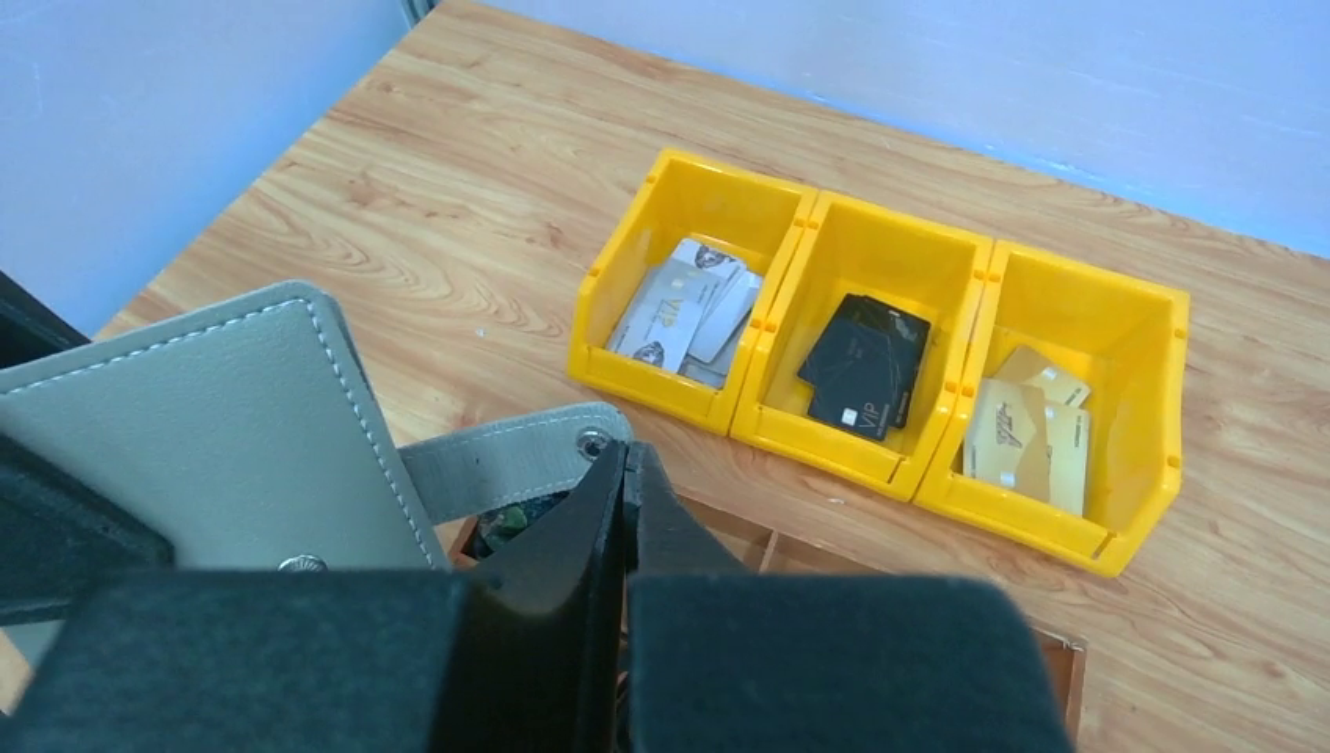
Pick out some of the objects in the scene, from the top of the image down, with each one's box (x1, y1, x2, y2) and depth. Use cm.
- yellow plastic bin: [568, 151, 817, 435]; 51.0 cm
- yellow plastic bin: [731, 191, 993, 500]; 47.7 cm
- white card: [671, 238, 747, 281]; 53.1 cm
- yellow plastic bin: [914, 242, 1189, 576]; 45.4 cm
- white card: [612, 259, 720, 372]; 49.8 cm
- white card: [689, 270, 762, 362]; 50.2 cm
- black card: [798, 296, 930, 441]; 47.4 cm
- gold card: [993, 345, 1090, 408]; 47.7 cm
- gold card: [963, 380, 1049, 502]; 44.6 cm
- gold card: [1046, 402, 1090, 516]; 45.0 cm

